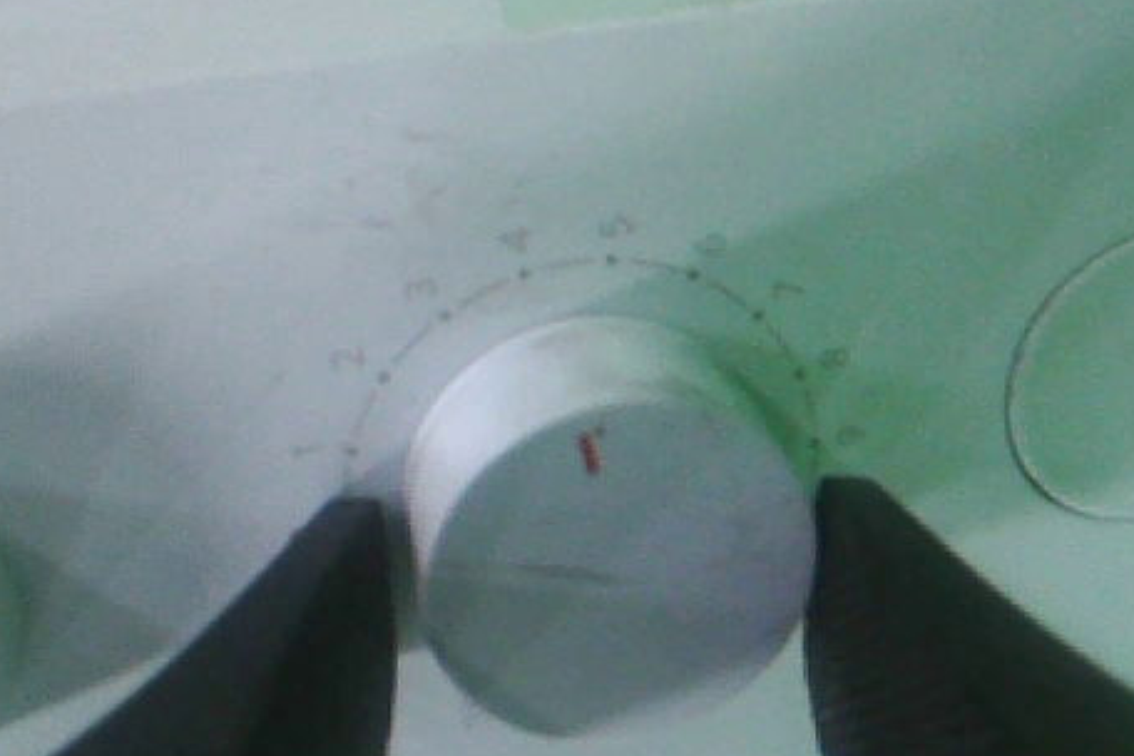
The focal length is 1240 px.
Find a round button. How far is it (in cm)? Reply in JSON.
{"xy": [613, 530], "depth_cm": 10.7}
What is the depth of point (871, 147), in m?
0.116
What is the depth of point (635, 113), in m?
0.112
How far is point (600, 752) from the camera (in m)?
0.138
